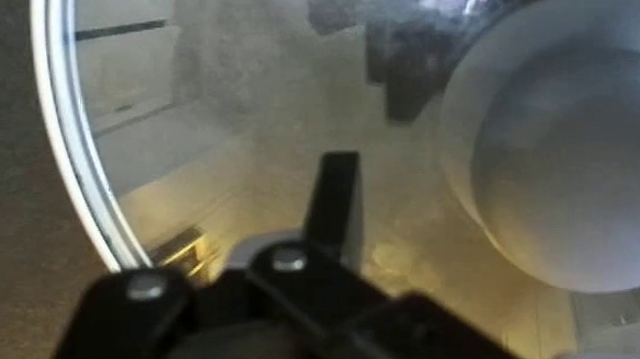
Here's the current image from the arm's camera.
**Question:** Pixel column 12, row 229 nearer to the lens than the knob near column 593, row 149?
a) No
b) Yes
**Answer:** a

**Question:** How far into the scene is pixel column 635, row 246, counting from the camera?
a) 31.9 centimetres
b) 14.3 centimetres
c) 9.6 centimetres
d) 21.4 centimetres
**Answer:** b

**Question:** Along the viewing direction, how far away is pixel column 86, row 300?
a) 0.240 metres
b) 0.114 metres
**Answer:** b

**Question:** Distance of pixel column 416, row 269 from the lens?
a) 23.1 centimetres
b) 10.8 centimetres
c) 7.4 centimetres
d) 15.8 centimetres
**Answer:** a

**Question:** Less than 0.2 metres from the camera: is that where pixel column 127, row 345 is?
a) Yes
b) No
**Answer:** a

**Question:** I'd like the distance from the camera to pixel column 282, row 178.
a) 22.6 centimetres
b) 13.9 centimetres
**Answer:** a

